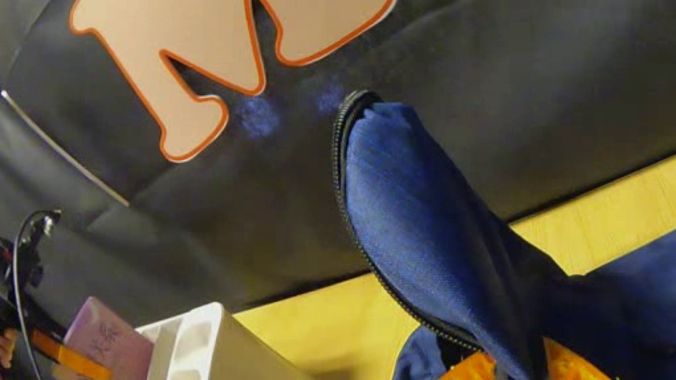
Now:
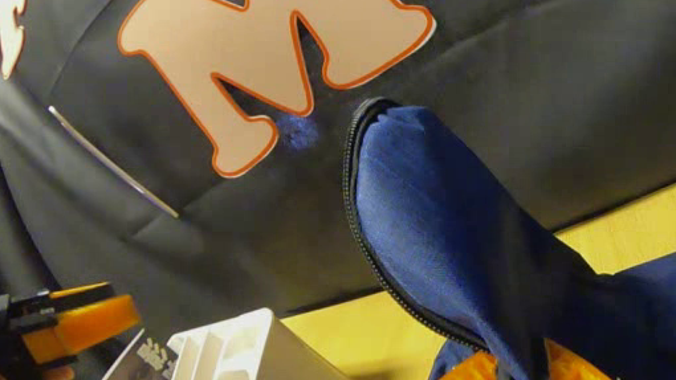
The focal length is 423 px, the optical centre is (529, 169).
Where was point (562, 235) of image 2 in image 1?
[528, 222]
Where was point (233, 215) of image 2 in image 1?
[184, 202]
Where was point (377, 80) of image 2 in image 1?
[333, 55]
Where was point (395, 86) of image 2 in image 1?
[353, 62]
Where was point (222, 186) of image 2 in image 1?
[171, 171]
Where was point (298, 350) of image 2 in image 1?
[253, 347]
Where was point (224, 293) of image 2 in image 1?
[179, 286]
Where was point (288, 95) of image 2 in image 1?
[239, 73]
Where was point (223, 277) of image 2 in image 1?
[177, 269]
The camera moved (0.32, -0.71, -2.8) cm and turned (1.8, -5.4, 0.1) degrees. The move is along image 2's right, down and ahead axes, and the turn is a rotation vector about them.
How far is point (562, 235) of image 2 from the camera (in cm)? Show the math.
Match in image 1: (528, 222)
Lens distortion: too large to triangulate
Depth by eye ≈ 60.6 cm
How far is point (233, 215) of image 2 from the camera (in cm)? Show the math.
Match in image 1: (184, 202)
Lens distortion: too large to triangulate
Depth by eye ≈ 54.2 cm
